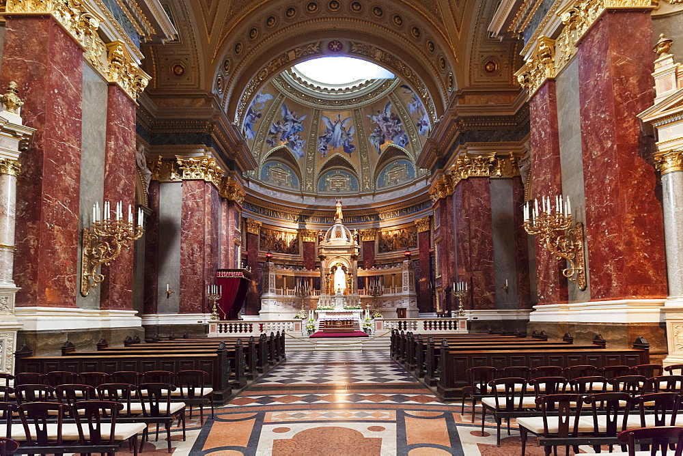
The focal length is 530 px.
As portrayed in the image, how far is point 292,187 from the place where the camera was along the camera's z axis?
120 ft

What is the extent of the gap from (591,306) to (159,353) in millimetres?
8080

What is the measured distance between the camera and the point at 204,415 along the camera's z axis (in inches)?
321

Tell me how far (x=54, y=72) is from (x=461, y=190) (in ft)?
51.5

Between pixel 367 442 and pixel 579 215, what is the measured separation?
23.9ft

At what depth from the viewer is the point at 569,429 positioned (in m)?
5.45

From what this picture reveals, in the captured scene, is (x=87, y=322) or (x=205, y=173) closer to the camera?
(x=87, y=322)

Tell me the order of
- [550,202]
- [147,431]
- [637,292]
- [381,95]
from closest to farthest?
[147,431], [637,292], [550,202], [381,95]

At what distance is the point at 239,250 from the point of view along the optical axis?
89.5 feet

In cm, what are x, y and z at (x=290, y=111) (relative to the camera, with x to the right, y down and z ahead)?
(-334, -764, 3494)

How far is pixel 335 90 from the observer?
35250 millimetres

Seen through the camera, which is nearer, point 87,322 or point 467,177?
point 87,322

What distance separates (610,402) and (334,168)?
109 feet

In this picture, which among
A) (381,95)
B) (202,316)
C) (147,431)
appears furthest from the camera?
(381,95)

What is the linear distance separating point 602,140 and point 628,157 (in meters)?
0.65

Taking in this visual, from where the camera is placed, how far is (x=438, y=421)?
24.7 ft

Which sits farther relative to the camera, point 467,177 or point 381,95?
point 381,95

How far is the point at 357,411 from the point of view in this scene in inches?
324

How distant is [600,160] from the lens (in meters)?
10.1

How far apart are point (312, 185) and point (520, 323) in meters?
20.1

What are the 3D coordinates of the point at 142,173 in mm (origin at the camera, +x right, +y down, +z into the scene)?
(-7413, -2047, 19828)

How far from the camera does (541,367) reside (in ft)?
21.1

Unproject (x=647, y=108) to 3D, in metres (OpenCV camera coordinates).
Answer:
(5.52, -2.16, 9.59)
